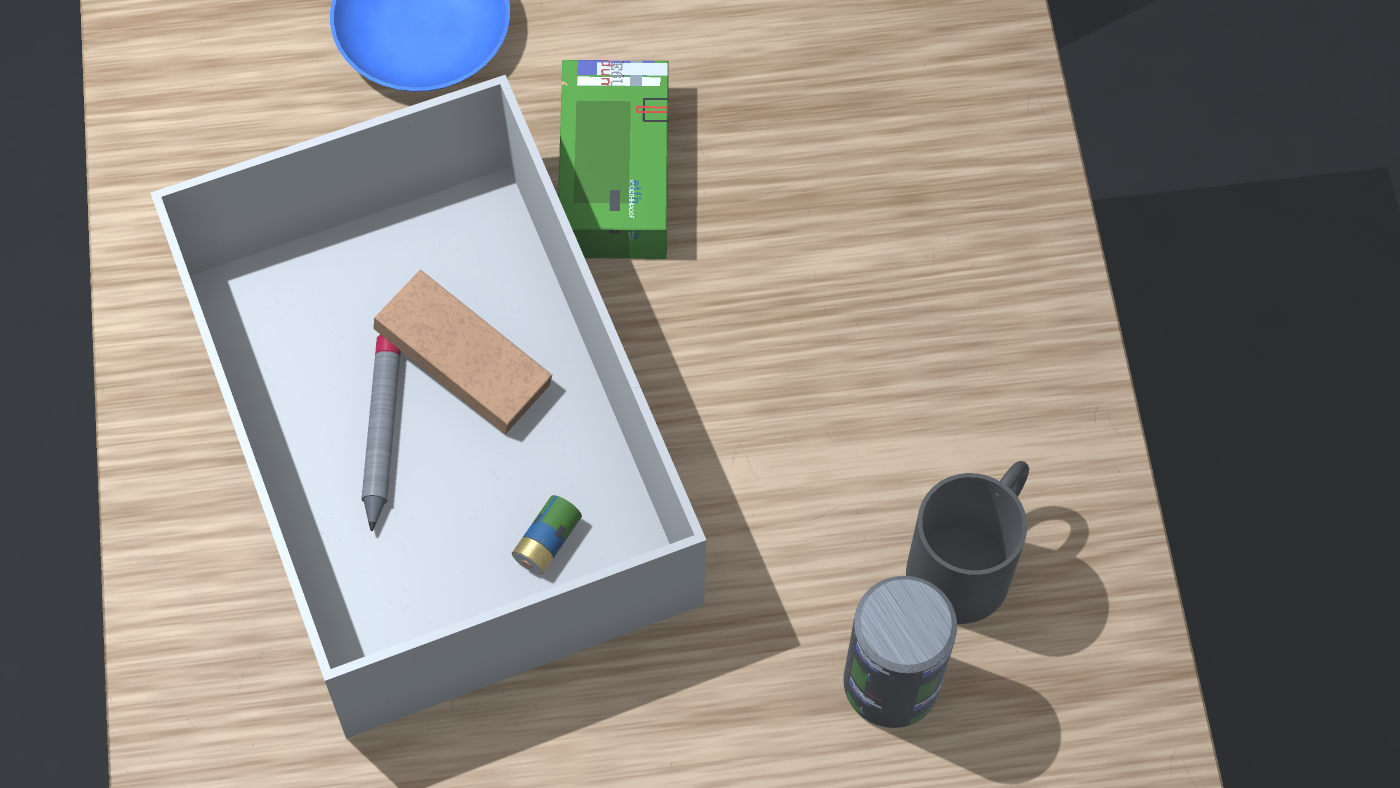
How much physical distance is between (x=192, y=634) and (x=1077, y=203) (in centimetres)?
71.5

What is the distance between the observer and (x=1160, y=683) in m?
1.771

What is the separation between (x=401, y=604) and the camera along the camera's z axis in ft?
5.862

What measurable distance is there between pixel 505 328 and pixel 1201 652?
941 mm

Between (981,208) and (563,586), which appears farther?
(981,208)

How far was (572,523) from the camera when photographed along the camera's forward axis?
179.4cm

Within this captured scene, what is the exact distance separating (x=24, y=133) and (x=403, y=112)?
1060 millimetres

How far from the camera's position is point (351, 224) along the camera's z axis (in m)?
1.912

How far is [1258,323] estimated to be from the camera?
266.6 cm

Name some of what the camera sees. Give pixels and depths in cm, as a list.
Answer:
- battery (546, 534): 178.2 cm
- box (462, 351): 183.4 cm

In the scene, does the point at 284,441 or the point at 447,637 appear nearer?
the point at 447,637

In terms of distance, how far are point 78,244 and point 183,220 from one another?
91.1 cm

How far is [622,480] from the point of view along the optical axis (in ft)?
5.996

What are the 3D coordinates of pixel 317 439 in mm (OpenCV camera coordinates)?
(-271, 32, 1839)

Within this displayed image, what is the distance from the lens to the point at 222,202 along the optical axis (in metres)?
1.823

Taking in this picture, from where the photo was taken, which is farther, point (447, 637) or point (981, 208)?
point (981, 208)

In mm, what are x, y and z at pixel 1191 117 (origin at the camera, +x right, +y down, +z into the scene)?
(524, -295, 2769)

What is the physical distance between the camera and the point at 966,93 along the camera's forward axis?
196.9 centimetres
